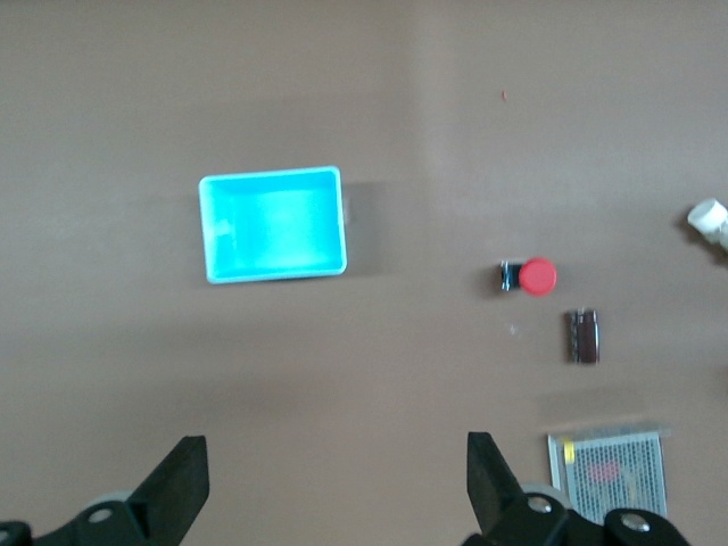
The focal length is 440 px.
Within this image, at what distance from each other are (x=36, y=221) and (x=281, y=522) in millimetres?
477

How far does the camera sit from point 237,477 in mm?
548

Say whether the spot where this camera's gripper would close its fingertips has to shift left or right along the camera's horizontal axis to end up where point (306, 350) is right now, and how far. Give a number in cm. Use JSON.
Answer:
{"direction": "left", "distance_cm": 6.4}

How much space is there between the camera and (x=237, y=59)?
0.513 metres

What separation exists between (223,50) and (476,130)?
310 millimetres

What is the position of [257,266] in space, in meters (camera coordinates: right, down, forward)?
(-0.134, -0.014, 0.536)

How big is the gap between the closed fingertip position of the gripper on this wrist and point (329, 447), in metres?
0.411

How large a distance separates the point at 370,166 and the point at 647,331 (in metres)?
0.393

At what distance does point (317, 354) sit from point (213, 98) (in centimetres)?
32.8

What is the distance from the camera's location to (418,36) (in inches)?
20.08

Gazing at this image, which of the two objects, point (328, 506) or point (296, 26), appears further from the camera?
point (328, 506)

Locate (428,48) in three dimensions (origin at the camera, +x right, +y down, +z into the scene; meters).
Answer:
(0.071, -0.268, 0.511)

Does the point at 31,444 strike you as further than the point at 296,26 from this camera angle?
Yes

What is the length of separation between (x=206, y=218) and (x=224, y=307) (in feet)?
0.414

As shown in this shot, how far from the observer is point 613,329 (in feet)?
1.753

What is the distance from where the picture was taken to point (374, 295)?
532 millimetres

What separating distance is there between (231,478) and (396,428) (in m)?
0.216

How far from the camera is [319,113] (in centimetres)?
51.7

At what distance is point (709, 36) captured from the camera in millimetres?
509

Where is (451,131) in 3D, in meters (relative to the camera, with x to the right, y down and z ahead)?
(0.098, -0.172, 0.518)

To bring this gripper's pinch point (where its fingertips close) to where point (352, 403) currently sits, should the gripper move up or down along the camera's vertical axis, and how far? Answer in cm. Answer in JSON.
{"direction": "down", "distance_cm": 9.2}

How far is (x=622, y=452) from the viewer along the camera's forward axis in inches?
20.22

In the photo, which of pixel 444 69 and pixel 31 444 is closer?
pixel 444 69

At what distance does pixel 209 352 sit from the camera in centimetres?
53.8

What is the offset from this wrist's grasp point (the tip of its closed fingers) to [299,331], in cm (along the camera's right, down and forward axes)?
(-7.2, 0.3, 37.1)
